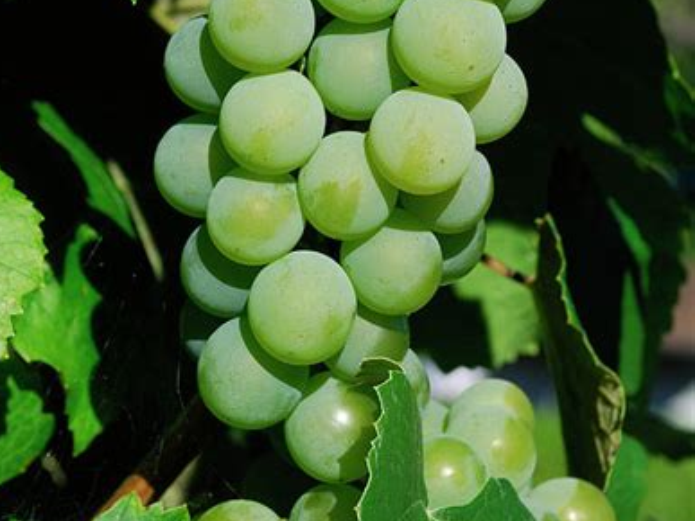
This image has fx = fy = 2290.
1. the single round grape at x=246, y=379 how wide
Approximately 1.8 cm.
2. What distance separates the single round grape at x=246, y=379 from the camera?
The camera is 37.6 cm from the single round grape at x=246, y=379.
